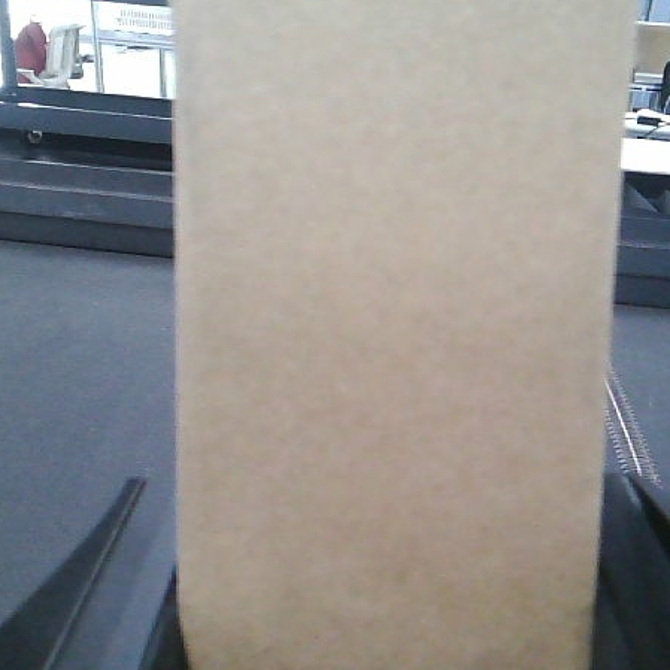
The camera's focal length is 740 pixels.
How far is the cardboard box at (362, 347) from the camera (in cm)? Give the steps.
Real size ≈ 5.0 cm
Opposite edges: (176, 347), (609, 347)
Size in the image = 609 - 176 = 433 px
Distance from the camera = focal length × real size / size in the image = 740 × 5.0 / 433 = 8.5 cm
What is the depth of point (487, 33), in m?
0.08
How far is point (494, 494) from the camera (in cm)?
8.7
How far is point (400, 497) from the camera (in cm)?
8.8
